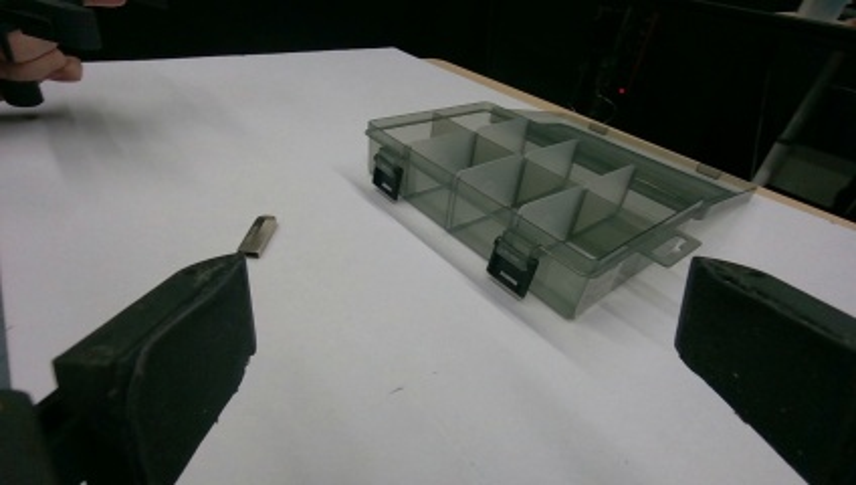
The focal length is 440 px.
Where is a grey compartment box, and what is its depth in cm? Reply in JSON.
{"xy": [568, 203], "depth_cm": 26.1}
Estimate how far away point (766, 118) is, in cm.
145.9
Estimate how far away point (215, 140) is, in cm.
36.0
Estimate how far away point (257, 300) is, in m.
0.22
